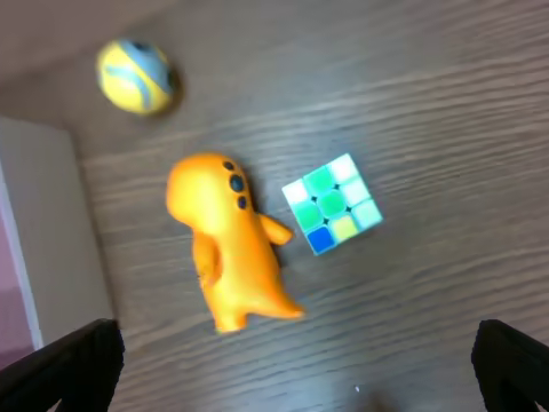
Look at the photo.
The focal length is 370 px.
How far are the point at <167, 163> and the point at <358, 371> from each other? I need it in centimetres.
25
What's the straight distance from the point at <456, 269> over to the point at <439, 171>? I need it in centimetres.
9
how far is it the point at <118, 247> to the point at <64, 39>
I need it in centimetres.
20
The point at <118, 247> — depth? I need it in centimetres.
35
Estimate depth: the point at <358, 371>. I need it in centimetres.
32
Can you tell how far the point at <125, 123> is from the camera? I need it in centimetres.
34
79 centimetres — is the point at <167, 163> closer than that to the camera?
yes
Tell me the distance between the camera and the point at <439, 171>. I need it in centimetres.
31
